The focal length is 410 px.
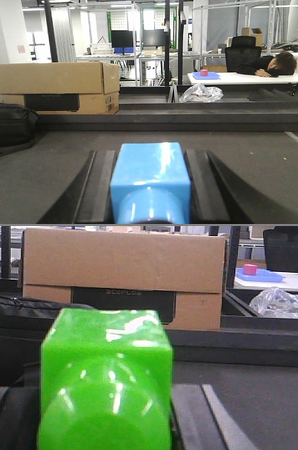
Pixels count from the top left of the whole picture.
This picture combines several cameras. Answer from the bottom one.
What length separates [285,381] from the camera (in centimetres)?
92.5

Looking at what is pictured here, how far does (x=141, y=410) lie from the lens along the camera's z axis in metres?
0.081

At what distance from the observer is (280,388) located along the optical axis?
0.889m

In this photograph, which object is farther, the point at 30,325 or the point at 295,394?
the point at 295,394

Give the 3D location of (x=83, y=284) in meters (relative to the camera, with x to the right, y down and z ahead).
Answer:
(-0.148, -0.119, 0.912)

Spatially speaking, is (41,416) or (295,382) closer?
(41,416)

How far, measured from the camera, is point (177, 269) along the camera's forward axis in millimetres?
932

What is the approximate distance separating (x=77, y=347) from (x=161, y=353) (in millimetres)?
18

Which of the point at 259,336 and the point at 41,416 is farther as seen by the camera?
the point at 259,336

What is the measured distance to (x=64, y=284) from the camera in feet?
2.974

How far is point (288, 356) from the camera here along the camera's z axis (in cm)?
99.9

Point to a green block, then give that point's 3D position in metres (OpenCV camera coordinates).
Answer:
(104, 440), at (-0.008, 0.019, 0.079)

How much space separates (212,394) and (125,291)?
839 mm

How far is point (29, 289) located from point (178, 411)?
2.853ft

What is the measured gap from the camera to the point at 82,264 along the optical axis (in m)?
0.901

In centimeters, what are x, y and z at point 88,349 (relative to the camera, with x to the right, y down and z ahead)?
(-1.3, 0.3, 8.8)

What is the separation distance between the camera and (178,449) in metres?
0.083
